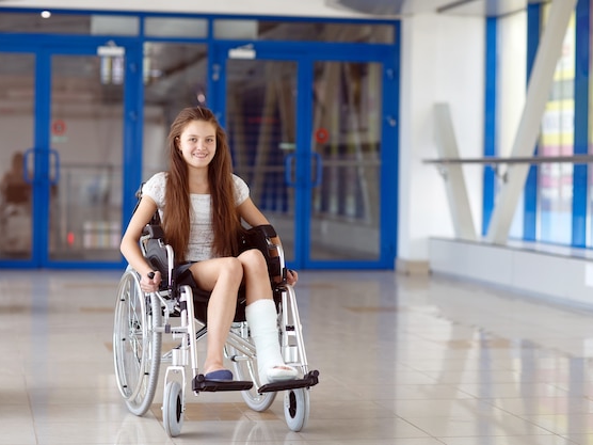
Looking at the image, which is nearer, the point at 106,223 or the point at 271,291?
the point at 271,291

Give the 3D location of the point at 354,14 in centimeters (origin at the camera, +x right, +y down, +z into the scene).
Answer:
(52, -187, 1077)

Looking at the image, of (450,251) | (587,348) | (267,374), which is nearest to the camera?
(267,374)

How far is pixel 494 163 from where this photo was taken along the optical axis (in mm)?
9709

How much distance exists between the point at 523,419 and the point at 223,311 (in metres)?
1.15

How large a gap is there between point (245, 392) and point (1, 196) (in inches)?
266

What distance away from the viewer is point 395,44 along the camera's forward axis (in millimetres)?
11027

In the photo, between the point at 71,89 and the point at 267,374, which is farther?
the point at 71,89

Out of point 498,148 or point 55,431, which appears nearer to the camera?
point 55,431

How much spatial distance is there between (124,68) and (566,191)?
161 inches

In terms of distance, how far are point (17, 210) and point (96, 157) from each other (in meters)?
0.86

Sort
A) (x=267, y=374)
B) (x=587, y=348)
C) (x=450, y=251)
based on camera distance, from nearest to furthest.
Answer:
(x=267, y=374) → (x=587, y=348) → (x=450, y=251)

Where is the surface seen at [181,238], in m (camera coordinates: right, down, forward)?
(-0.40, 0.06, 4.21)

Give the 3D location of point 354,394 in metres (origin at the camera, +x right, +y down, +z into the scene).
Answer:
(0.23, 0.68, 4.71)

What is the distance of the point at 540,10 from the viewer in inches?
409

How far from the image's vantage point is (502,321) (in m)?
7.26

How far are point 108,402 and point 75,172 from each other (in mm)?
6564

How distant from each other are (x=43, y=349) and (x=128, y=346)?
4.95 feet

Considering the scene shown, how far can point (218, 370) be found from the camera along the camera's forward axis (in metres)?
3.84

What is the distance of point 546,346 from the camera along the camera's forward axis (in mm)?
6196

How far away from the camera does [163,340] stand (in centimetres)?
636

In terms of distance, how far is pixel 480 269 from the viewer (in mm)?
9709

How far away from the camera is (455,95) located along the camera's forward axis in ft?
35.9
